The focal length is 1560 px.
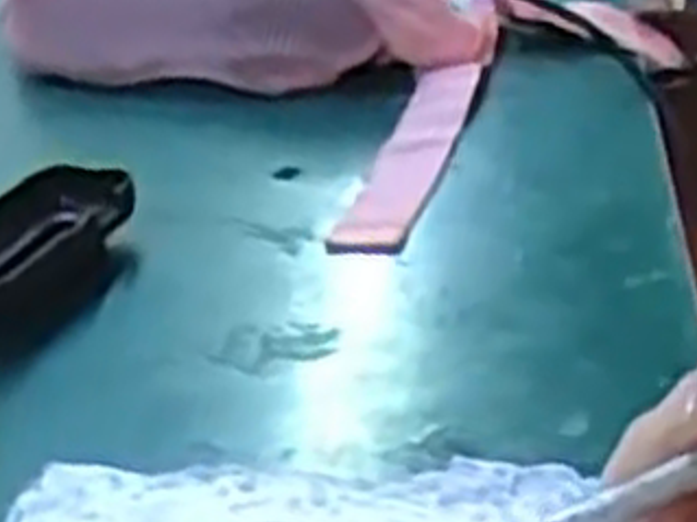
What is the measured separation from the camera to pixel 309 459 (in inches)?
19.12

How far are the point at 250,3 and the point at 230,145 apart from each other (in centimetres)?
7.6

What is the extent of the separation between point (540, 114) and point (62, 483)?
319 millimetres

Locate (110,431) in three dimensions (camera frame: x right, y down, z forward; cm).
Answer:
(-8.0, 5.7, 52.2)

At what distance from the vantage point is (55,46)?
830 millimetres

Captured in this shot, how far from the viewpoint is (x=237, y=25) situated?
2.527ft

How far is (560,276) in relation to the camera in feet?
1.901

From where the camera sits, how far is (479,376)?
51.7 centimetres

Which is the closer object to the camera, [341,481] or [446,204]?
[341,481]

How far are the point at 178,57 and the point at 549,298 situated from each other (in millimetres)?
300

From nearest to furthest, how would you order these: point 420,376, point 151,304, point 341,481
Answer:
point 341,481
point 420,376
point 151,304

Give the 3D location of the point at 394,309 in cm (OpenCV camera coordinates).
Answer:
(1.7, 1.8, 56.9)

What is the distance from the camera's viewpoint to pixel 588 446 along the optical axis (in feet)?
1.549

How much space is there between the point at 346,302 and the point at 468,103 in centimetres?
18.1

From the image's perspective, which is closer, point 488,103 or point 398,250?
point 398,250

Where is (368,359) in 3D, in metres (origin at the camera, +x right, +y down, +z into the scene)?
(0.007, 0.034, 0.540)

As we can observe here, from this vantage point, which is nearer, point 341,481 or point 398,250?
point 341,481

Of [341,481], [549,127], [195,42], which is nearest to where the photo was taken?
[341,481]

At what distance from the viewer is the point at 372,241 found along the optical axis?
2.036 feet

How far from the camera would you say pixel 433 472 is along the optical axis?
1.526 ft

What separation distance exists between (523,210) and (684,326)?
0.121 meters

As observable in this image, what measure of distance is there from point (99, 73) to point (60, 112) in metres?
0.029

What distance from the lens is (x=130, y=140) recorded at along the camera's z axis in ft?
2.465
